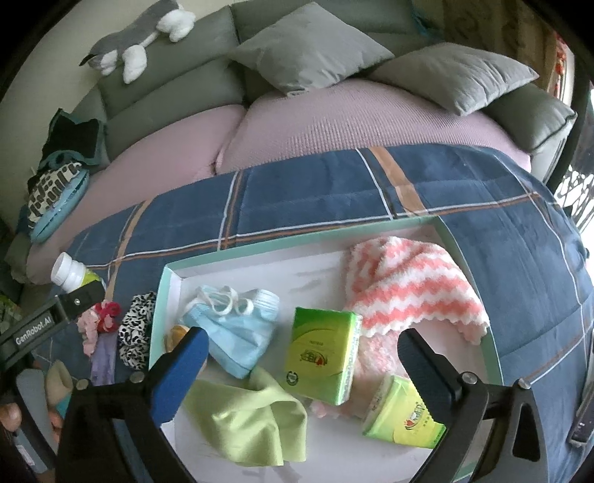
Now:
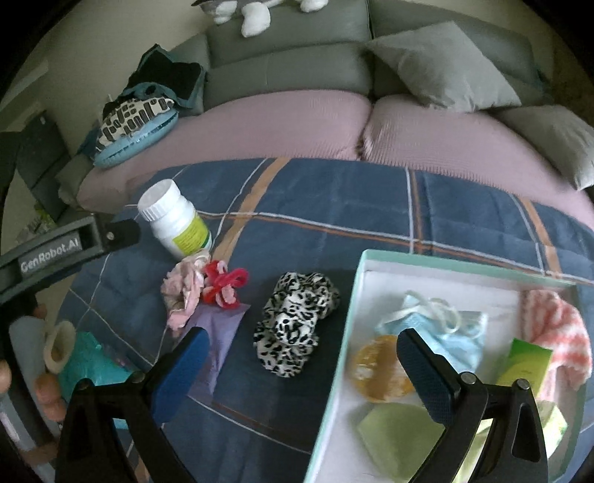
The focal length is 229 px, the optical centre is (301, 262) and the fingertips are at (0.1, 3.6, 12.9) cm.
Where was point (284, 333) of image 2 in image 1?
[124, 337]
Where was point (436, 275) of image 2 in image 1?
[233, 265]
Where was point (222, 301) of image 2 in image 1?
[106, 327]
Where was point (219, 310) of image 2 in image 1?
[107, 334]
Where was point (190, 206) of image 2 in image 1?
[81, 266]
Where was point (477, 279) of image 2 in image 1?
[277, 255]
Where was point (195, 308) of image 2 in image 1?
[97, 337]
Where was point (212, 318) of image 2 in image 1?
[104, 341]
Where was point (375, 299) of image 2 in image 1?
[185, 299]
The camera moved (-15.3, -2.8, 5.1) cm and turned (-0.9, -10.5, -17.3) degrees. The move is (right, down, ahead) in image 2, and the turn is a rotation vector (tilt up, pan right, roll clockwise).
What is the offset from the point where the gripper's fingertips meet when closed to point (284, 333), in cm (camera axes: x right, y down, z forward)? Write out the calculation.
Same point in image 1: (124, 337)
Lens distortion: too large to triangulate
Depth by eye ≈ 15.7 cm
Right of the camera ≈ -1.2 cm
Down from the camera ≈ 5.1 cm
From the fingertips = (right, down, depth) - fingertips = (-1.2, 5.1, 15.7) - (0.1, 3.6, 12.9) = (-1.3, 1.5, 2.8) cm
Between the fingers? no
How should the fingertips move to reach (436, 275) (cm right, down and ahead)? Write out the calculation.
Same point in image 1: (233, 265)
Lens distortion: too large to triangulate
Depth by eye ≈ 18.6 cm
Right of the camera ≈ 12.6 cm
Down from the camera ≈ 1.2 cm
From the fingertips = (right, down, depth) - fingertips = (12.6, 1.2, 18.6) - (0.1, 3.6, 12.9) = (12.5, -2.4, 5.7) cm
Between the fingers? no
